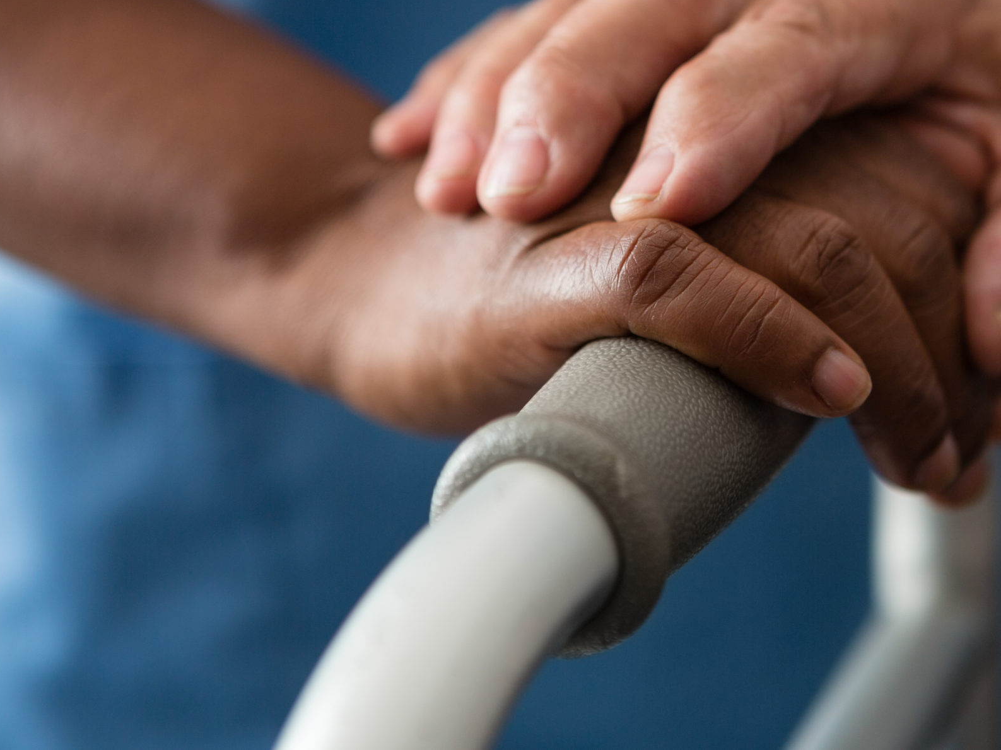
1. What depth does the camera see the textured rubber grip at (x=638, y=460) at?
13 inches.
